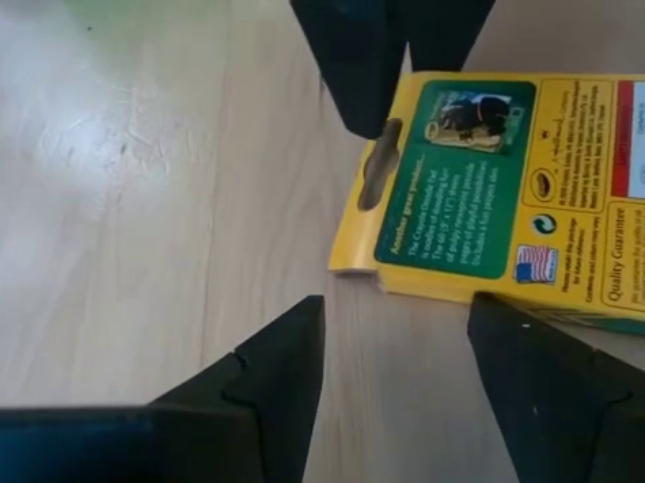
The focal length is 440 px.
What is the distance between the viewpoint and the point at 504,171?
4.06 inches

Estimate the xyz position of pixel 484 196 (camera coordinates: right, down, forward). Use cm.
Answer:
(3.9, -1.1, 10.2)

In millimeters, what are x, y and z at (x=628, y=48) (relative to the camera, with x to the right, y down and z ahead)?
(84, -53, 112)

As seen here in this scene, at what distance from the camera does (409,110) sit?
118mm

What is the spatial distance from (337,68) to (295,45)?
6.2cm

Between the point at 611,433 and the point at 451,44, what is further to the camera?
the point at 451,44

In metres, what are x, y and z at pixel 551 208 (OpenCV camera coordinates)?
(0.053, -0.008, 0.096)

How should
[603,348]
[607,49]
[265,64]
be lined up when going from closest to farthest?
[603,348] → [607,49] → [265,64]

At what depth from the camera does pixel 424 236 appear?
102mm

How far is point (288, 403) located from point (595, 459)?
45 millimetres

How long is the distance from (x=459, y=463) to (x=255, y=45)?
0.153 m

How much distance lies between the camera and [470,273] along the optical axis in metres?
0.094

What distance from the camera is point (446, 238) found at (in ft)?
0.329

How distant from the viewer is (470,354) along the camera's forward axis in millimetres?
96

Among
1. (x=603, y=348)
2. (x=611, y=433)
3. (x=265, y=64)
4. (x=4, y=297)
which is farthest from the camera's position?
(x=265, y=64)

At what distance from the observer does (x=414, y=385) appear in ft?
0.321

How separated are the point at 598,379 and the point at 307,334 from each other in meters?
0.048

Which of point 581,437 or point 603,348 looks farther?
point 603,348

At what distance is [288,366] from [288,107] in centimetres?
10.2

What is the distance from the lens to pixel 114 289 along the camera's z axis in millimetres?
128

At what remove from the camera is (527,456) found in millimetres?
77

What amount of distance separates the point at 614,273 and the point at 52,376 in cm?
14.0

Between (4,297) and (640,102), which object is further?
(4,297)
